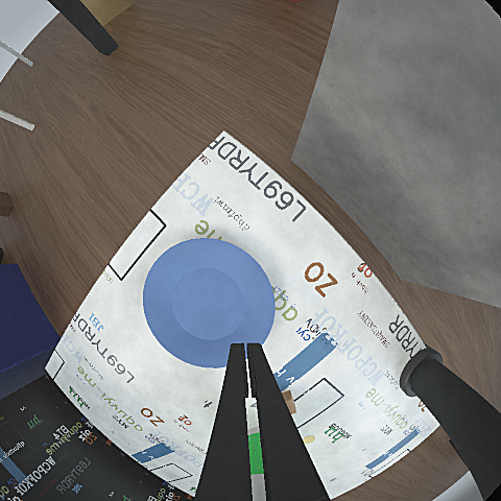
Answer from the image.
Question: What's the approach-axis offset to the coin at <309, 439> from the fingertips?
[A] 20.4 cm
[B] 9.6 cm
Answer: B

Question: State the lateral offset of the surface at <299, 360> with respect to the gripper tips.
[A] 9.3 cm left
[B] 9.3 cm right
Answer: B

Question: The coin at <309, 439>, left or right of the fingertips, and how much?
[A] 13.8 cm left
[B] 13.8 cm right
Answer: B

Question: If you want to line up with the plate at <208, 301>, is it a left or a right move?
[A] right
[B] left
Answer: B

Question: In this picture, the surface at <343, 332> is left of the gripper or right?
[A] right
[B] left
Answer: A

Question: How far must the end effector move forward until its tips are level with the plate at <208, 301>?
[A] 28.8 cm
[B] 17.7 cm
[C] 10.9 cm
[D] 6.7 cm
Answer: B

